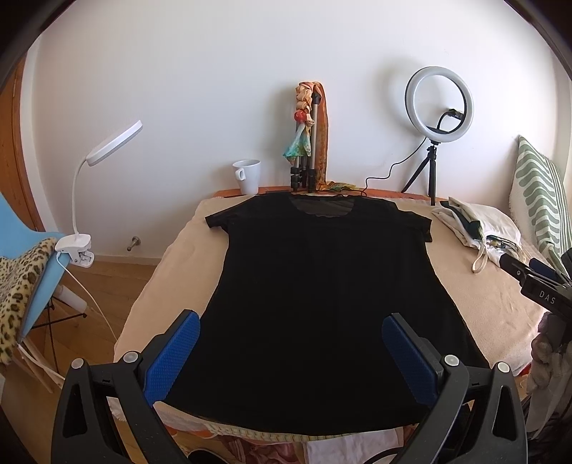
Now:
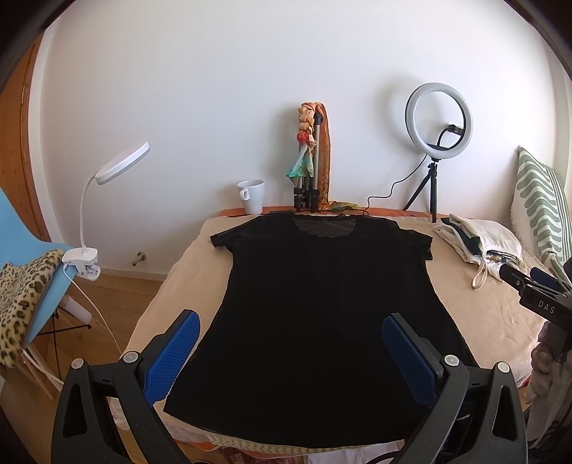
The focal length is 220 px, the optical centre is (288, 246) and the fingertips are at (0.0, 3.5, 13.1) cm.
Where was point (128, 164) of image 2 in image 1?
[119, 143]
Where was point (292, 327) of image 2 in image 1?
[291, 309]
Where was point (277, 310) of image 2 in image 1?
[275, 292]
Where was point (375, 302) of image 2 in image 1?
[375, 284]
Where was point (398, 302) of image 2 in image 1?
[397, 286]
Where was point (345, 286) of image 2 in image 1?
[345, 267]
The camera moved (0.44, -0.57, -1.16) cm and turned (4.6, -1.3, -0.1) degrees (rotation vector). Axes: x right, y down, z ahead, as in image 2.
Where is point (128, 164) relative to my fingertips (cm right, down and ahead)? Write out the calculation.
Same point in image 1: (119, 143)
Lens distortion: too large to triangulate
Depth ≈ 21.6 cm
Right of the camera ≈ -21.0 cm
Down from the camera ≈ -10.8 cm
From the fingertips = (right, down, depth) - fingertips = (-21.0, -10.8, 21.6) - (0.0, 3.5, 13.1) = (-21.0, -14.3, 8.5) cm
Between the fingers? no
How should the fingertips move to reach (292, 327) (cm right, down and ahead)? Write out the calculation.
Same point in image 1: (291, 309)
Lens distortion: small
Without the rotation = (291, 309) rotated by (-4.6, 1.3, 0.1) degrees = (296, 329)
Disparity in x = 296 - 292 = 4 px, too small to triangulate
Depth ≈ 29.2 cm
Right of the camera ≈ 0.6 cm
Down from the camera ≈ 11.2 cm
From the fingertips = (right, down, depth) - fingertips = (0.6, 11.2, 29.2) - (0.0, 3.5, 13.1) = (0.6, 7.7, 16.1) cm
Between the fingers? no
